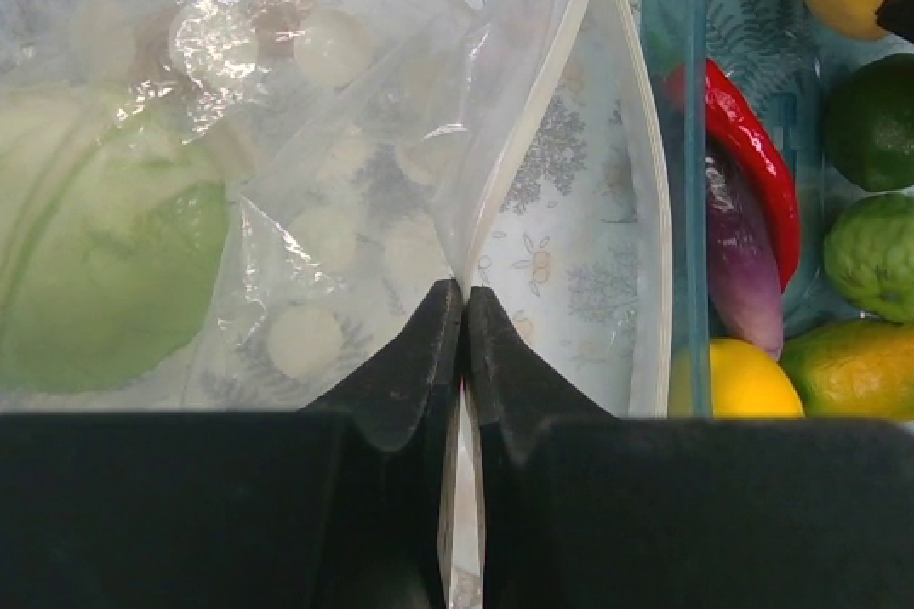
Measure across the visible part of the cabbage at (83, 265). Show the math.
True size: about 11.1 cm
Opposite edges: (83, 87), (83, 390)
Apparent size = 390 - 87 = 303 px
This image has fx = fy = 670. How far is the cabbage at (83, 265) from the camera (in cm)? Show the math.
Depth = focal length * true size / apparent size = 670 * 11.1 / 303 = 24.5 cm
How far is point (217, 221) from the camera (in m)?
0.255
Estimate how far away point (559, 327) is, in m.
0.347
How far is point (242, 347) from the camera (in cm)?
28.3
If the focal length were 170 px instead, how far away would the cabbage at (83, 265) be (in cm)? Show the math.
Depth = focal length * true size / apparent size = 170 * 11.1 / 303 = 6.2 cm
